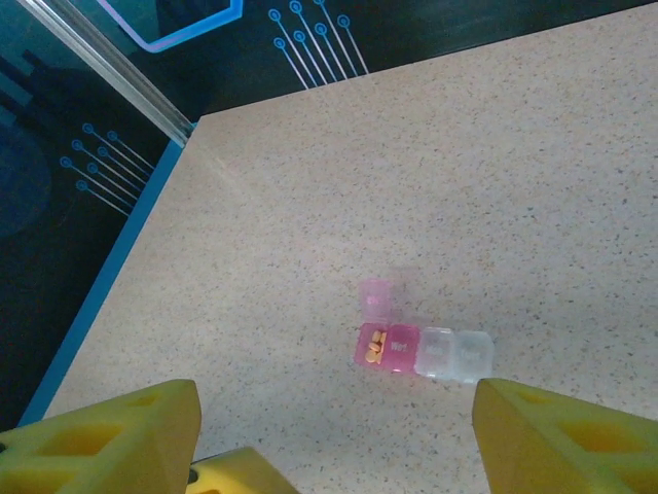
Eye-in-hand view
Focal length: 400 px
The estimated depth of the spot at pixel column 102, row 49 from the camera is 683mm.
The distance separating the spot at pixel column 168, row 117 and the pill box at column 424, row 350 is roughly 698mm.
Of the spot at pixel column 226, row 291 and the pill box at column 424, row 350, the one nearer the lens is the pill box at column 424, row 350.
The spot at pixel column 450, row 171 sits 436mm from the camera.
The estimated depth of the spot at pixel column 142, row 439 from the camera is 67mm.
